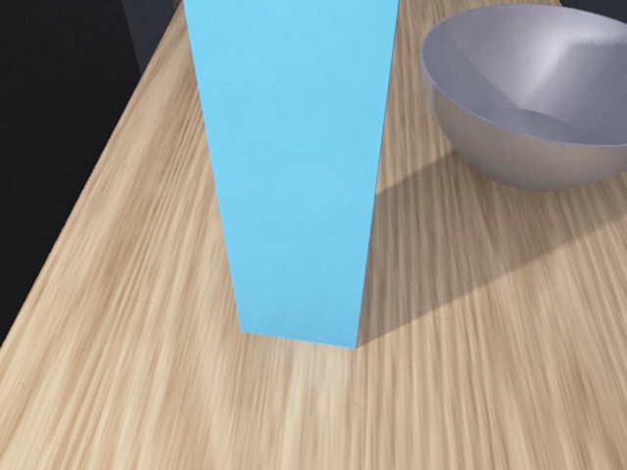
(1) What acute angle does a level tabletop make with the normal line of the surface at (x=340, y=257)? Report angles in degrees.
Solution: 0
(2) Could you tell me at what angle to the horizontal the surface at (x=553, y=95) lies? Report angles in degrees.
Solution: 51
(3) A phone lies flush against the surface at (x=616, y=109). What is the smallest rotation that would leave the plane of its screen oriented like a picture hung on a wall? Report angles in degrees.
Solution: 35
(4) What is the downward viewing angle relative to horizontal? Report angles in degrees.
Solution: 48
